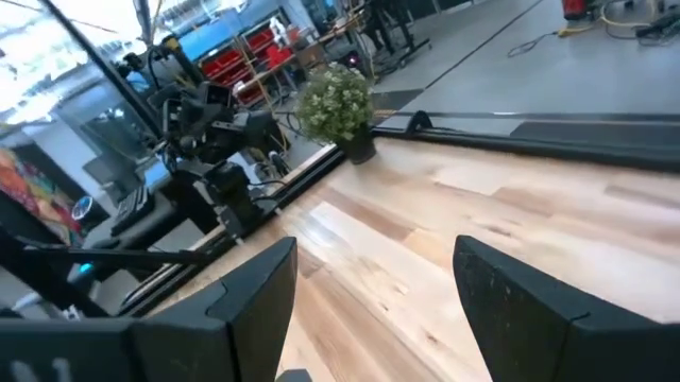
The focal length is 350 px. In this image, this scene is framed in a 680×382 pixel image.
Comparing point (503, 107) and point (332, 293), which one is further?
point (503, 107)

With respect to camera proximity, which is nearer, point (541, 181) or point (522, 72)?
point (541, 181)

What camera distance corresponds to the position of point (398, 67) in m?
4.604

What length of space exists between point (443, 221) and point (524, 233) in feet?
0.368

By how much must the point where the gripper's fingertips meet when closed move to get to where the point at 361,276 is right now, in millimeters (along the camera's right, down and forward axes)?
(14, 96, 366)

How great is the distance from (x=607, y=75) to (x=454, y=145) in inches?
88.00

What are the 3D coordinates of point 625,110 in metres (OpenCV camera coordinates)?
(1.502, -0.442, 1.817)

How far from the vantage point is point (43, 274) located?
0.570 metres

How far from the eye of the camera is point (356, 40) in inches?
162.03

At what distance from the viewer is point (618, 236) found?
32.7cm

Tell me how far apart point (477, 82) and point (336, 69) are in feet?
9.274

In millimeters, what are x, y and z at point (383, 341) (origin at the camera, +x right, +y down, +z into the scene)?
(43, 160, 372)

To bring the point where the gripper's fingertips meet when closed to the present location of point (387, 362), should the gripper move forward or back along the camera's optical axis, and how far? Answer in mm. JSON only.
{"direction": "forward", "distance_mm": 240}

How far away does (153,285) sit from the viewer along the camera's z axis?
2.394 ft

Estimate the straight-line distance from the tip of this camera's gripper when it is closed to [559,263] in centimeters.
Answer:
30.8

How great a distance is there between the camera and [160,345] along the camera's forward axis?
41 mm

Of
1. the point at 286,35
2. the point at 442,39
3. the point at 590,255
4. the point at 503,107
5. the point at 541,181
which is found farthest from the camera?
the point at 442,39

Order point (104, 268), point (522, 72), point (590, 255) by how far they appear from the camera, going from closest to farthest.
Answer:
point (590, 255), point (104, 268), point (522, 72)

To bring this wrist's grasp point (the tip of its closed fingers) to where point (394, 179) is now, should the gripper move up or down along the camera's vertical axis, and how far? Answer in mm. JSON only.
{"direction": "up", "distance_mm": 44}

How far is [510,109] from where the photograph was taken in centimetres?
241.3

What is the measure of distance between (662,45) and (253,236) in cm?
277.4

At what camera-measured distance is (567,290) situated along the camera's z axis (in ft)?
0.227

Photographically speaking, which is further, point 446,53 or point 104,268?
point 446,53

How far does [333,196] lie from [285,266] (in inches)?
24.80

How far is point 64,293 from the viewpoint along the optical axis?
58.6 cm

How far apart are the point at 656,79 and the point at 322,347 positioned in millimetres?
2455

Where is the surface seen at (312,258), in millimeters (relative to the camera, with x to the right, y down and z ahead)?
(-51, 108, 576)
